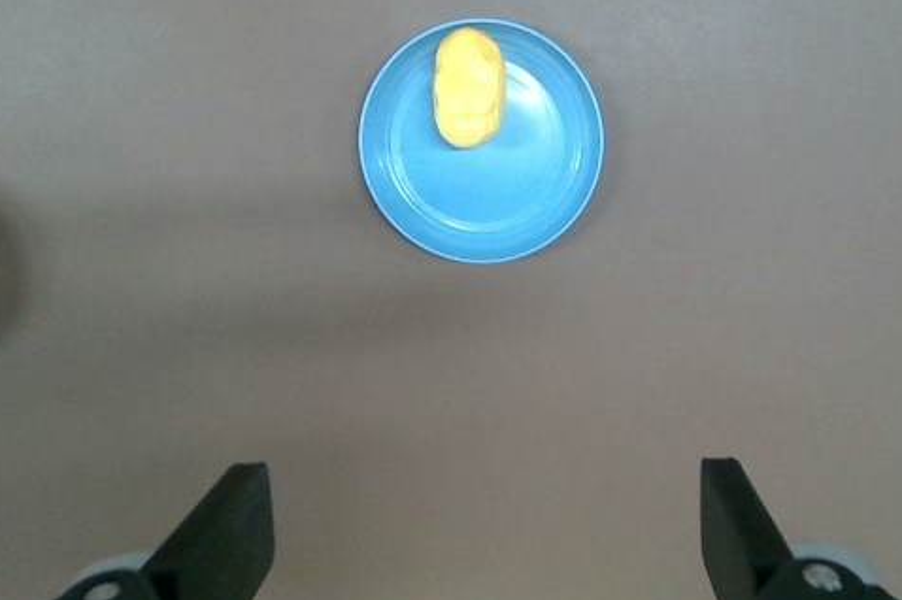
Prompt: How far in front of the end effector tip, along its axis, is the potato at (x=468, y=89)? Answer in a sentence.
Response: The axial distance from the jaws to the potato at (x=468, y=89) is 0.401 m.

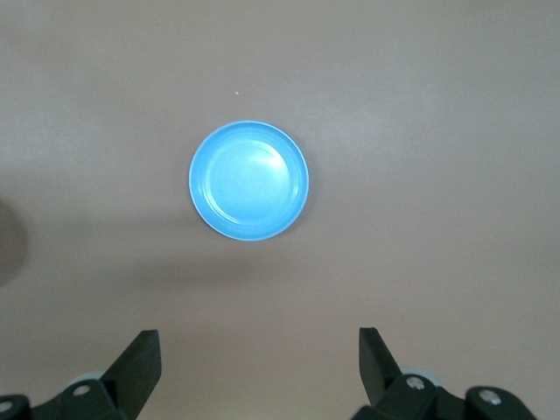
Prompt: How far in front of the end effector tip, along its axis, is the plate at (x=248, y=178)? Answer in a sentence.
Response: The axial distance from the jaws to the plate at (x=248, y=178) is 0.423 m.

